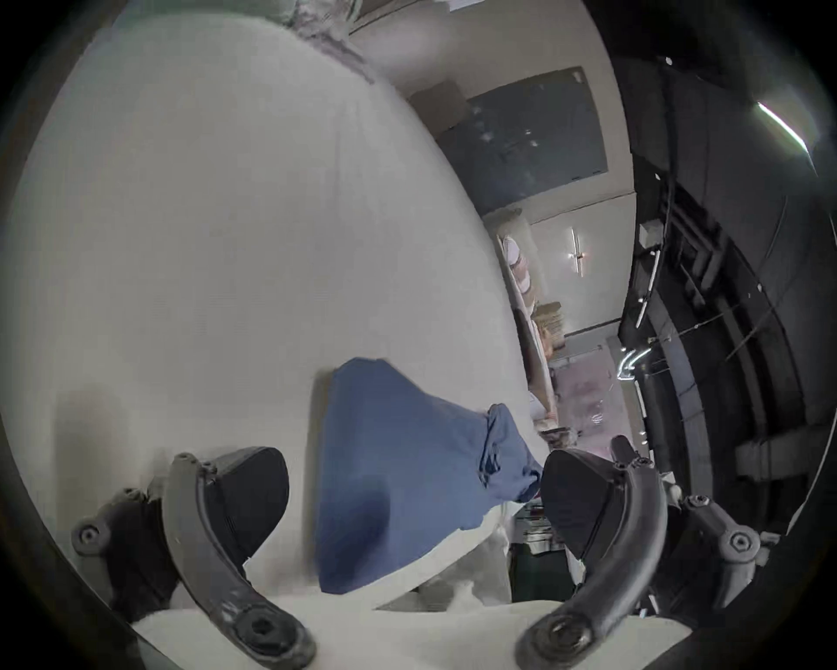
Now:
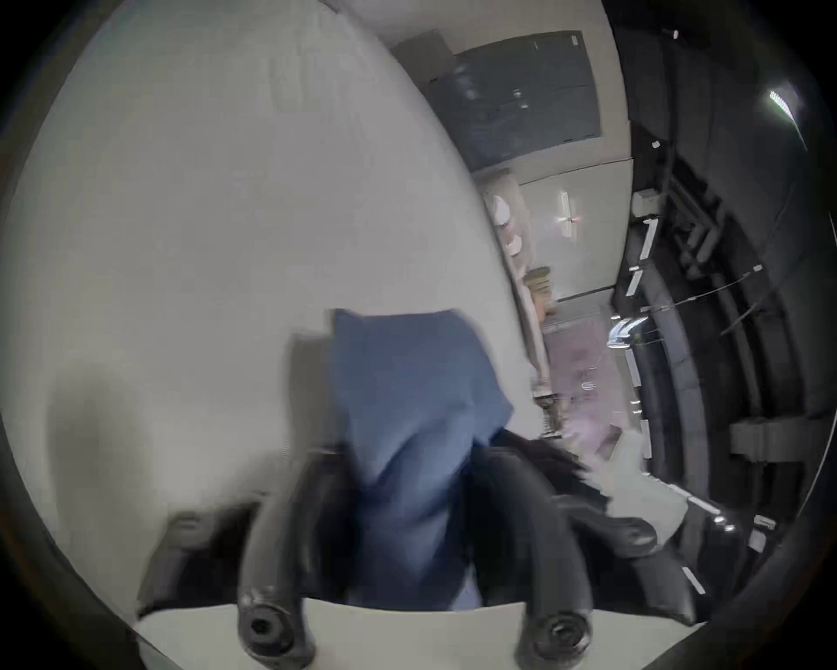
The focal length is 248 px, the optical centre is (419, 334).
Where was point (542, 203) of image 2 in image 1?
[553, 240]
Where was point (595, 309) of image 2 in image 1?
[603, 342]
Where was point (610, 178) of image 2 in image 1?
[615, 212]
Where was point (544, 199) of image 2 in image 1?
[554, 237]
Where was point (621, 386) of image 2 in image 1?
[628, 417]
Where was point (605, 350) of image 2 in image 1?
[614, 382]
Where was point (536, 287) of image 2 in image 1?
[548, 321]
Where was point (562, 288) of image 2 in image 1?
[572, 322]
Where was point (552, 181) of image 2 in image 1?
[561, 219]
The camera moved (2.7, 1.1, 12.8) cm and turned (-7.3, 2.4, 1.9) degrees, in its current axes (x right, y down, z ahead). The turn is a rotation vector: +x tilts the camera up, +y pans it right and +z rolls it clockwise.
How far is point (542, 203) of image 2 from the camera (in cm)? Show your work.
Match in image 1: (553, 240)
Lens distortion: too large to triangulate
Depth by eye: about 297.5 cm
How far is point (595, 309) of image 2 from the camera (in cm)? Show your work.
Match in image 1: (603, 342)
Lens distortion: too large to triangulate
Depth by eye: about 581.1 cm
